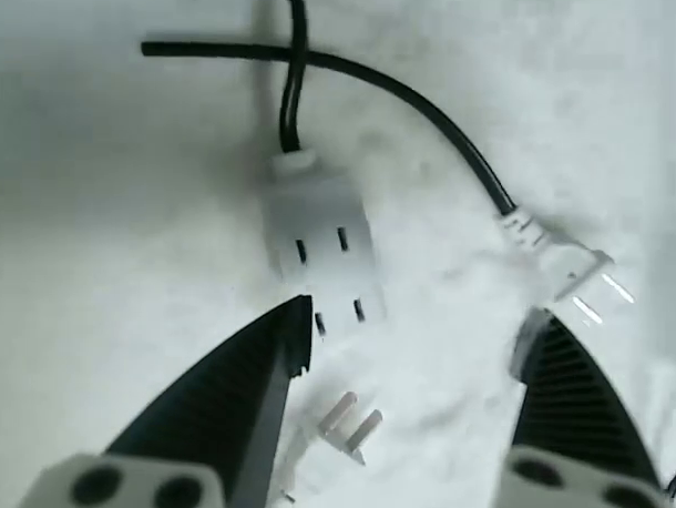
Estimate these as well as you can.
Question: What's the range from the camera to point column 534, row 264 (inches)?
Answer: About 7.3 inches

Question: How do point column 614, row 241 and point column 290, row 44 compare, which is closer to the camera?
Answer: Point column 290, row 44

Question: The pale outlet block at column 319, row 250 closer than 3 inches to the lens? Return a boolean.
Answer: False

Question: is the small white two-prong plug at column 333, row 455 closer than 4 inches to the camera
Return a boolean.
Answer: False

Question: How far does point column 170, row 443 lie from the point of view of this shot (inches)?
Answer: About 3.3 inches

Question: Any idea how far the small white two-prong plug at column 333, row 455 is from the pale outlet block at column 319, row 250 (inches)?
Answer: About 2.9 inches

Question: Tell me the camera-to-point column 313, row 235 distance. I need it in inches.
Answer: About 6.2 inches

